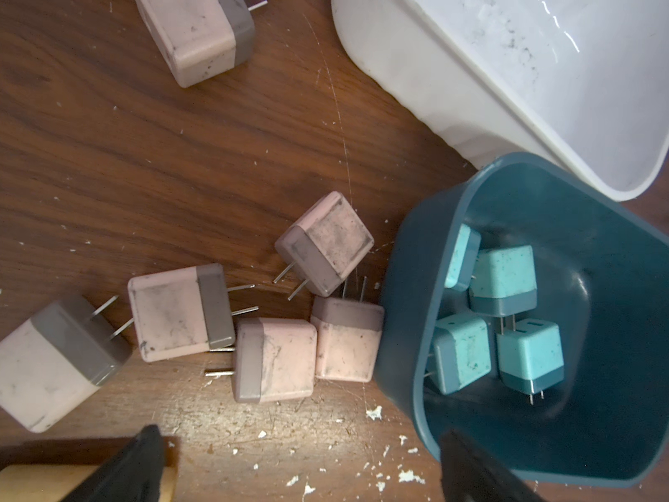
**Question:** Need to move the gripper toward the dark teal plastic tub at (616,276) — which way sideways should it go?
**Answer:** Right.

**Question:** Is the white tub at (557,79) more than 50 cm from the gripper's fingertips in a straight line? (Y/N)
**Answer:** N.

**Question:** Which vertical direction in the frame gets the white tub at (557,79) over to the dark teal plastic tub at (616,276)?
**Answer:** Down.

